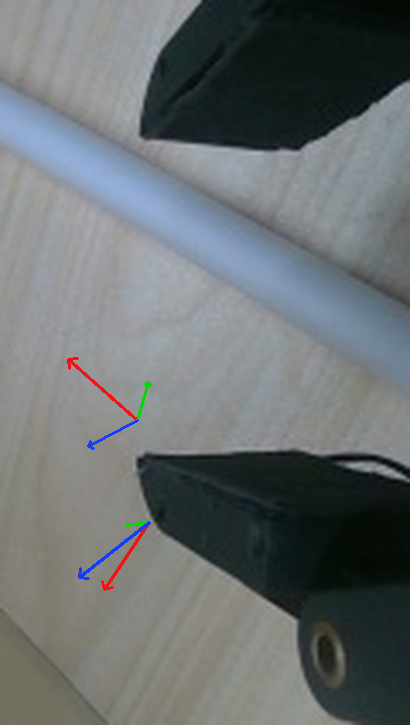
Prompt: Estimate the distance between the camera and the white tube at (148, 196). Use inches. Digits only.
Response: 5.7

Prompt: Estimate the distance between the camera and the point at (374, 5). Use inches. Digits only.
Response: 2.8

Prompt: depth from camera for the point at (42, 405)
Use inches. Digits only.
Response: 6.6

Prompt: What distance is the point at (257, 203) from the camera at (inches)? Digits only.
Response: 5.5

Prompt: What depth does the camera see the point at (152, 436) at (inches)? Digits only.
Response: 6.1

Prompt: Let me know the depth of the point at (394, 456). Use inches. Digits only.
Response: 5.1

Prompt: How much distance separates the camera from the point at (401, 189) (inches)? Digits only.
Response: 5.0

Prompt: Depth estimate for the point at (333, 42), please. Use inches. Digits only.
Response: 2.9

